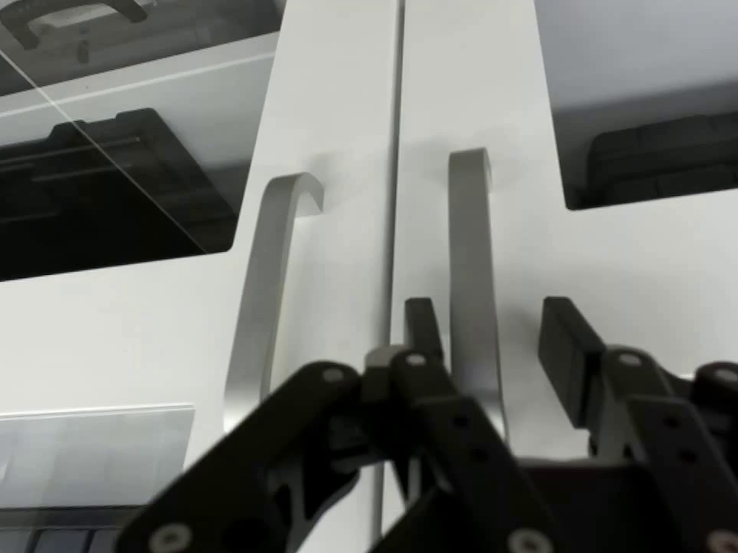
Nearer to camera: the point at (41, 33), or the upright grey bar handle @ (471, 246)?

upright grey bar handle @ (471, 246)

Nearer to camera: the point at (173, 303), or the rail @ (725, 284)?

rail @ (725, 284)

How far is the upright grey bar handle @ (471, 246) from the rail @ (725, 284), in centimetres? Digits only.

7.6

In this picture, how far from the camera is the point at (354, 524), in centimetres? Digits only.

15.8

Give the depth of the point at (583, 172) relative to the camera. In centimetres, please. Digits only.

44.2

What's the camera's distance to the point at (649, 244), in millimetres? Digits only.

176

